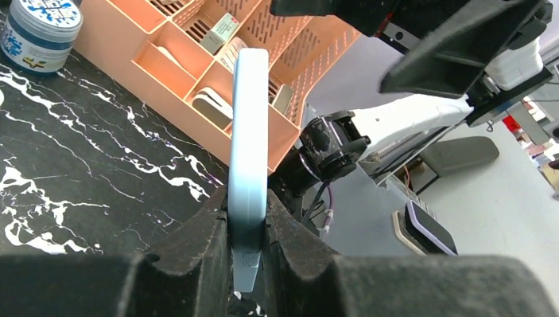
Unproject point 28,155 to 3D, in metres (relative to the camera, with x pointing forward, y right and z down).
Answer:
(0.306, -0.239, -0.003)

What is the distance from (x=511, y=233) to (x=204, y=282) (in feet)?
9.12

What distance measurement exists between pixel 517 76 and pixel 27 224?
0.61 metres

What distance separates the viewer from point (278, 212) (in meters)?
0.11

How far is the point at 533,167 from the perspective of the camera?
2.53 metres

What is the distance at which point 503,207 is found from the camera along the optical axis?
249.8 centimetres

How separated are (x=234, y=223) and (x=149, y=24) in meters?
0.42

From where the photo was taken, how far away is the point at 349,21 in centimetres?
26.9

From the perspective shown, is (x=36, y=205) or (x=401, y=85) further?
(x=36, y=205)

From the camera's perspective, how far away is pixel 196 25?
0.66 m

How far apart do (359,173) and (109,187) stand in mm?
592

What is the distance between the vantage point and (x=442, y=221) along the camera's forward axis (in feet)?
9.06

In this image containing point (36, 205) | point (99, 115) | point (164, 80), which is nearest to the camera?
point (36, 205)

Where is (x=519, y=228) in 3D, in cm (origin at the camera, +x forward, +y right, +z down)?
(233.3, 154.1, 44.7)

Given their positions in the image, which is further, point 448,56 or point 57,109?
point 57,109

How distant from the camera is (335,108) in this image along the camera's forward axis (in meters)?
0.82

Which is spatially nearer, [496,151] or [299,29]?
[299,29]

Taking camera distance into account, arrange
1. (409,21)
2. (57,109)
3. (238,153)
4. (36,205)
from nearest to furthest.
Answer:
(238,153), (409,21), (36,205), (57,109)

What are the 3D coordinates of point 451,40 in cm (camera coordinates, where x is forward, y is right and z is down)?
(19.0, 9.2, -6.4)

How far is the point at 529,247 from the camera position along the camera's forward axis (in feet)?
7.28

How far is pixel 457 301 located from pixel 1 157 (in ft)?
1.22

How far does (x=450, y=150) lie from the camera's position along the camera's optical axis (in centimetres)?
286.7

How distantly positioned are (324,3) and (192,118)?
0.27 metres
